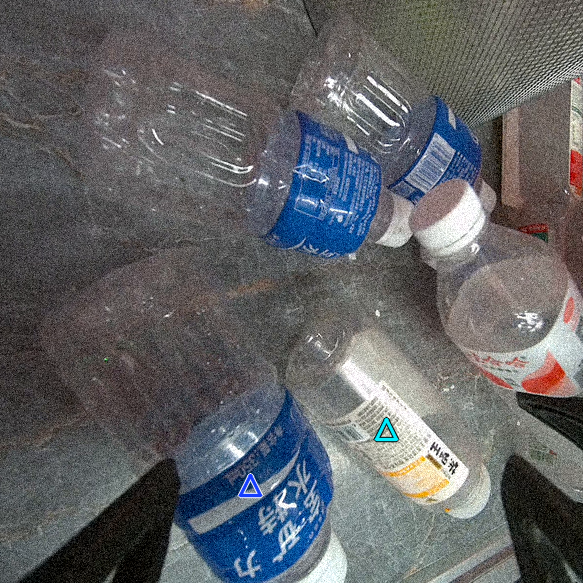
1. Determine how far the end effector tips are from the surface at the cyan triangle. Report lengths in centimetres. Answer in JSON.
{"result_cm": 7.7}
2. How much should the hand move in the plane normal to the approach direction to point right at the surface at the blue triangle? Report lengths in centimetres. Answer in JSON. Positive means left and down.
{"left_cm": 3.1, "down_cm": 2.4}
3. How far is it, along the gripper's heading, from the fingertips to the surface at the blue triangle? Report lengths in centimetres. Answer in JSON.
{"result_cm": 1.5}
